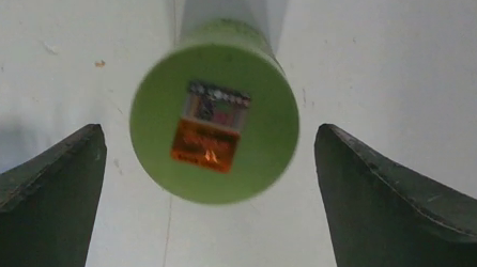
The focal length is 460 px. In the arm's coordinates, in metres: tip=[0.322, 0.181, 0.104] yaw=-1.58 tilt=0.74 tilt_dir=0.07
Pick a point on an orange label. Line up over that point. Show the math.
Orange label: at (205, 144)
Where the gripper would land: (209, 134)
Offset right in the picture ≈ 0.001 m
Offset up in the picture ≈ 0.002 m
Picture right, in the arm's axes = (cos(yaw), sin(yaw)) = (cos(-1.58), sin(-1.58)) = (-0.009, -1.000)
Picture up, in the arm's axes = (-sin(yaw), cos(yaw)) = (1.000, -0.009)
Move = offset right * picture right + offset up * picture up = 0.001 * (-0.009, -1.000) + 0.002 * (1.000, -0.009) = (0.002, -0.001) m
New position = tip + move = (0.322, 0.181) + (0.002, -0.001) = (0.324, 0.180) m
Length of the move = sqrt(0.002^2 + (-0.001)^2) = 0.002 m
Lined up before the move (within 0.02 m)? 0.002 < 0.02, so yes
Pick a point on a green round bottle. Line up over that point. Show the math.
Green round bottle: at (215, 109)
Where the gripper would land: (209, 134)
Offset right in the picture ≈ 0.004 m
Offset up in the picture ≈ 0.012 m
Picture right, in the arm's axes = (cos(yaw), sin(yaw)) = (cos(-1.58), sin(-1.58)) = (-0.009, -1.000)
Picture up, in the arm's axes = (-sin(yaw), cos(yaw)) = (1.000, -0.009)
Move = offset right * picture right + offset up * picture up = 0.004 * (-0.009, -1.000) + 0.012 * (1.000, -0.009) = (0.012, -0.004) m
New position = tip + move = (0.322, 0.181) + (0.012, -0.004) = (0.334, 0.177) m
Length of the move = sqrt(0.012^2 + (-0.004)^2) = 0.013 m
Lined up before the move (within 0.02 m)? 0.013 < 0.02, so yes
